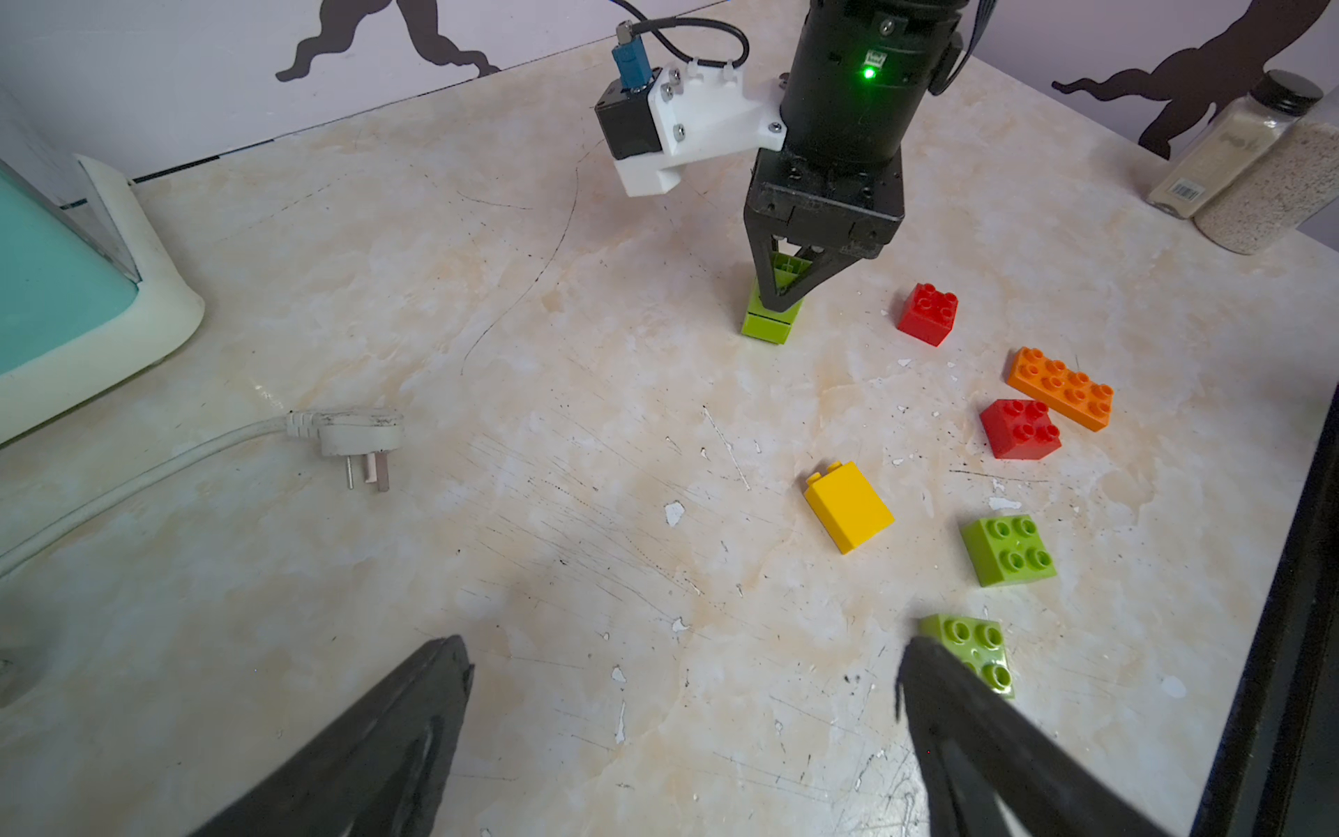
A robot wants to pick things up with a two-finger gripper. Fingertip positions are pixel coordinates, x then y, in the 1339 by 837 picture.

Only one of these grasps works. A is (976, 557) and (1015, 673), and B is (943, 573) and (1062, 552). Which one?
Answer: B

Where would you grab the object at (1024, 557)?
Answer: [[980, 497], [1025, 621]]

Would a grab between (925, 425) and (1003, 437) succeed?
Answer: No

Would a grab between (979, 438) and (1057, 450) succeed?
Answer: Yes

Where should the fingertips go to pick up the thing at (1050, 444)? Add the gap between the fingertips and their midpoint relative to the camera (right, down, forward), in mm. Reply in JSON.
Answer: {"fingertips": [[962, 441], [1064, 424]], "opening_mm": 79, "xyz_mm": [224, 20, 307]}

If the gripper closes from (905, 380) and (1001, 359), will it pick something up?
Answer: No

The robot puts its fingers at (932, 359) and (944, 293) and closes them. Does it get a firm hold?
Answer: Yes

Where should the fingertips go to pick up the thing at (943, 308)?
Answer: [[890, 301], [960, 335]]

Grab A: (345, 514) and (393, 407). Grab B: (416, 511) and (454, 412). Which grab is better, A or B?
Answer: A

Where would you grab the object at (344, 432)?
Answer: [[335, 507], [396, 409]]

